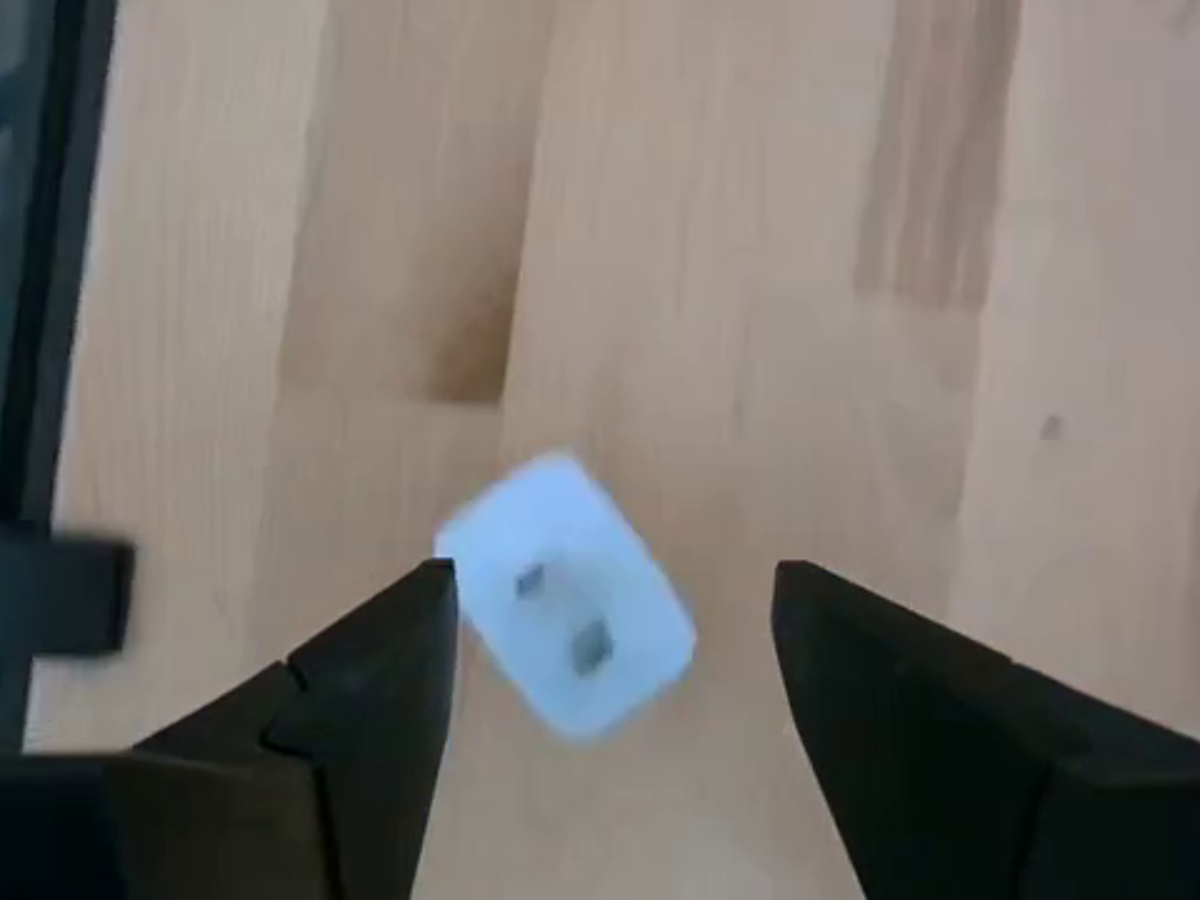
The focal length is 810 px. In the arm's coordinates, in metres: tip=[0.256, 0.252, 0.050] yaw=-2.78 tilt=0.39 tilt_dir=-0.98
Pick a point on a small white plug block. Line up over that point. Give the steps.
Small white plug block: at (566, 603)
Where the gripper would land: (609, 550)
Error right in the image ≈ -0.008 m
Error up in the image ≈ -0.011 m
Image right, in the arm's axes = (cos(yaw), sin(yaw)) = (cos(-2.78), sin(-2.78)) = (-0.935, -0.354)
Image up, in the arm's axes = (-sin(yaw), cos(yaw)) = (0.354, -0.935)
Move = error right × image right + error up × image up = -0.008 × (-0.935, -0.354) + (-0.011) × (0.354, -0.935) = (0.004, 0.013) m
Target = tip + move = (0.256, 0.252) + (0.004, 0.013) = (0.260, 0.265) m
Length of the move = √(0.004² + 0.013²) = 0.014 m
Lined up before the move (within 0.02 m)? 0.014 < 0.02, so yes
